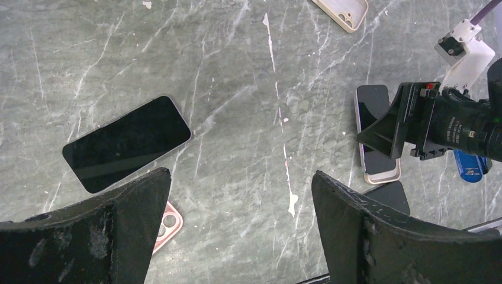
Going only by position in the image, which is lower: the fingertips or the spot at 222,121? The fingertips are lower in the image.
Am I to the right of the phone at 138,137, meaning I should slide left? Yes
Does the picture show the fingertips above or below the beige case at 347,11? In the picture, the fingertips are below the beige case at 347,11.
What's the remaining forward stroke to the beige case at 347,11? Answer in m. Around 0.400 metres to go.
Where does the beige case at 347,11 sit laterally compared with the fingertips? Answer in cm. That's 18.0 centimetres right.
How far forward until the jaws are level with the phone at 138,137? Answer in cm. Looks like 13.4 centimetres.
